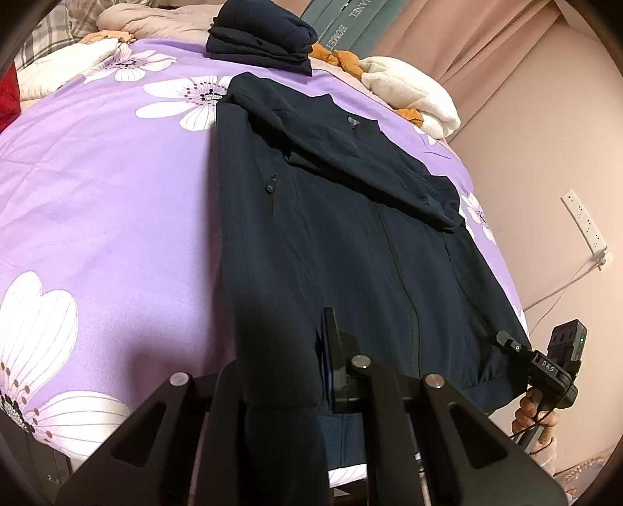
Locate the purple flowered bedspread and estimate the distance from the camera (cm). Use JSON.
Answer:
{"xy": [109, 202], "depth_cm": 15.6}

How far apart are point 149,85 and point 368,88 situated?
78.4cm

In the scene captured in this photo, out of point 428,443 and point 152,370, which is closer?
point 428,443

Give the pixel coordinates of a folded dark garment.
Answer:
(261, 35)

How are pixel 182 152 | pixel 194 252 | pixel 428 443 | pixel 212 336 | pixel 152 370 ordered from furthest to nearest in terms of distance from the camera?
pixel 182 152, pixel 194 252, pixel 212 336, pixel 152 370, pixel 428 443

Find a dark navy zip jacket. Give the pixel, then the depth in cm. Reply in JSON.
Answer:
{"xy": [350, 241], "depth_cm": 26.0}

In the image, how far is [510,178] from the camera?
96.1cm

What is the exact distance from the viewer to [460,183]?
0.774m

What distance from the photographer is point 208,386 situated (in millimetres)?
68

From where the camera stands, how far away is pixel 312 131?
320 mm

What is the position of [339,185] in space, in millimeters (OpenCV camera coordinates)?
(38, -96, 318)

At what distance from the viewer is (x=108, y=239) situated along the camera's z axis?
14.1 cm

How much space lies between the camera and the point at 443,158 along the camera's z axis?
2.523 feet

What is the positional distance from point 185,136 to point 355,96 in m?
0.596

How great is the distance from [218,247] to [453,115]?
100.7cm

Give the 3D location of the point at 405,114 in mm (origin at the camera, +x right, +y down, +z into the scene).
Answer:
(350, -526, 731)

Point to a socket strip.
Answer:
[584,222]

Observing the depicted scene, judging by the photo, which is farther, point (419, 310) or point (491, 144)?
point (491, 144)

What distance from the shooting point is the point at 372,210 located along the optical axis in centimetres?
32.1

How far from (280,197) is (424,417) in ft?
0.766

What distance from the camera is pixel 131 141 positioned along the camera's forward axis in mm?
202
